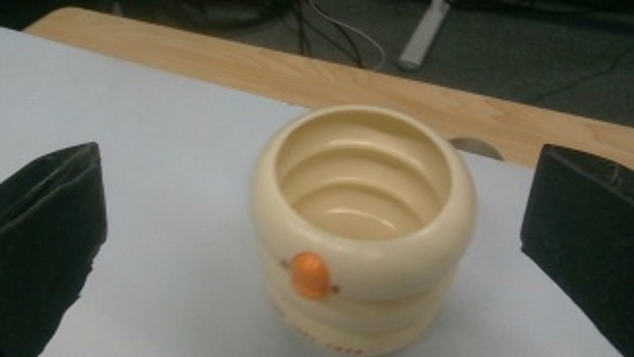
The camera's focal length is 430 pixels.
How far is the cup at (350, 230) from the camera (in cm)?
21.2
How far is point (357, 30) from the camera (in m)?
1.63
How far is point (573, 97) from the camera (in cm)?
125.8
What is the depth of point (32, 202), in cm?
6.5
